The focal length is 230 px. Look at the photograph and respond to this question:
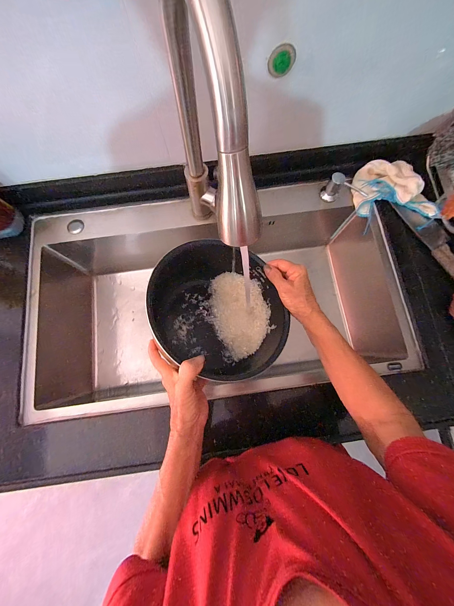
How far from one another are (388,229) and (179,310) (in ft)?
1.656

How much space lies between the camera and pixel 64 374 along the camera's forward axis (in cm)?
55.0

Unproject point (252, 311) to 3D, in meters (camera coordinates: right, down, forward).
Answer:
(0.051, 0.017, 0.463)

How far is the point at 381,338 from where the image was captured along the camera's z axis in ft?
1.767

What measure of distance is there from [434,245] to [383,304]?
157 millimetres

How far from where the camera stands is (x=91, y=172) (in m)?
0.492

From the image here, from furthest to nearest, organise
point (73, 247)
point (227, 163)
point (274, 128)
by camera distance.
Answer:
point (73, 247), point (274, 128), point (227, 163)

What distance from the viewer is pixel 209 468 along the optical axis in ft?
1.109

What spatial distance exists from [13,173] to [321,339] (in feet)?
2.212

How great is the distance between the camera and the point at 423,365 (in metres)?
0.467

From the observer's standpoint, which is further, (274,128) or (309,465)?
(274,128)

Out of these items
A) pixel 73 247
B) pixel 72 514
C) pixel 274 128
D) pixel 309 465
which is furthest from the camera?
pixel 72 514

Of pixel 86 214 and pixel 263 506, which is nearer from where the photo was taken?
pixel 263 506

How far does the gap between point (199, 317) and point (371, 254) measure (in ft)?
1.387

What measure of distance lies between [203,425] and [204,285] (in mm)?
260

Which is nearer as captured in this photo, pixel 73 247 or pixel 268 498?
pixel 268 498

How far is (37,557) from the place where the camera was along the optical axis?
110.3 centimetres

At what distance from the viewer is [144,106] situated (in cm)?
39.3

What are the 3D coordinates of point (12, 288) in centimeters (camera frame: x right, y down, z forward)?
(-54.3, -3.7, 58.8)

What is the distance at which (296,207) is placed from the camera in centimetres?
59.1

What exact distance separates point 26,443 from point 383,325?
0.770m

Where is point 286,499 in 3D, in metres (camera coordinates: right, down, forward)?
(0.061, 0.201, 0.238)

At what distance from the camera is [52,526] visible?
43.80 inches
